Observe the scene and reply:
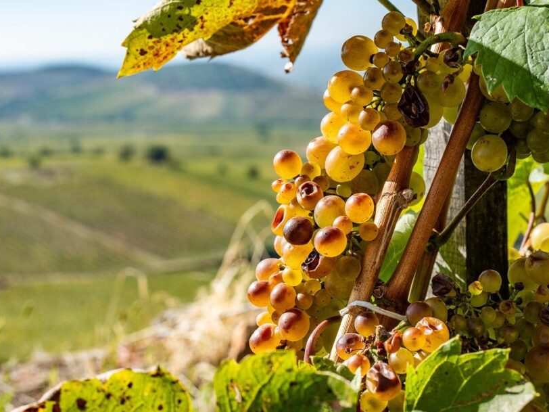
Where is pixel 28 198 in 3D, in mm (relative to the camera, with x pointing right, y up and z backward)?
(-11938, 361, -30838)

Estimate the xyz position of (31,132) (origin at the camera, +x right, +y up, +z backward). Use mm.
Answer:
(-22673, 6812, -59224)

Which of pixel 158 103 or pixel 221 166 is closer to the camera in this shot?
pixel 221 166

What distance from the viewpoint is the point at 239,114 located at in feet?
214

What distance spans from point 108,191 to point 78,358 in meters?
30.6

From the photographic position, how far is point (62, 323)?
17.0 metres

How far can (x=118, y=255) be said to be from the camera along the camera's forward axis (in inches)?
1071

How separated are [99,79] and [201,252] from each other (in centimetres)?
5438

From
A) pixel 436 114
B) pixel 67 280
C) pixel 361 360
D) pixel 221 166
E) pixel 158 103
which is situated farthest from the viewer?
pixel 158 103

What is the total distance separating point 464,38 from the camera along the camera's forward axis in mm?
394

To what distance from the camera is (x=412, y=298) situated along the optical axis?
1.56ft

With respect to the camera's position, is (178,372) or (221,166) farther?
(221,166)

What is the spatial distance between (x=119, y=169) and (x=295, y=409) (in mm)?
37094

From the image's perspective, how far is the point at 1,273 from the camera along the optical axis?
25.9 metres

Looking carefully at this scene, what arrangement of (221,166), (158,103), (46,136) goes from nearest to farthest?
(221,166) → (46,136) → (158,103)

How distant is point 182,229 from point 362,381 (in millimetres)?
29300

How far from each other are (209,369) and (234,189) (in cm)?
3125

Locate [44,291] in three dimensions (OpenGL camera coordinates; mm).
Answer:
(-7880, -2939, -21737)

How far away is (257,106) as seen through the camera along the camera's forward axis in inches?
2625

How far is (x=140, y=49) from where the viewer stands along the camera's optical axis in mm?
520

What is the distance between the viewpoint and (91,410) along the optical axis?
310 mm

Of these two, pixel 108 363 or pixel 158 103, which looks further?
pixel 158 103

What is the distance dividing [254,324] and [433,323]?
5.75 feet
